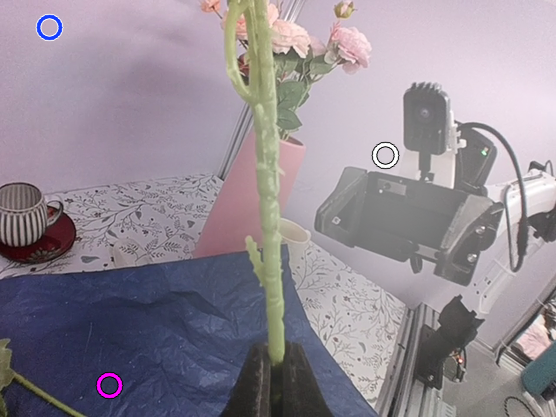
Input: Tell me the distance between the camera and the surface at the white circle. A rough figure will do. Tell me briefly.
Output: Roughly 29 in from the viewpoint.
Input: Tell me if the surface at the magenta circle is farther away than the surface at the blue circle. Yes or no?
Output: No.
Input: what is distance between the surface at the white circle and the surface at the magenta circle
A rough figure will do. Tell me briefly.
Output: Best guess: 30 in.
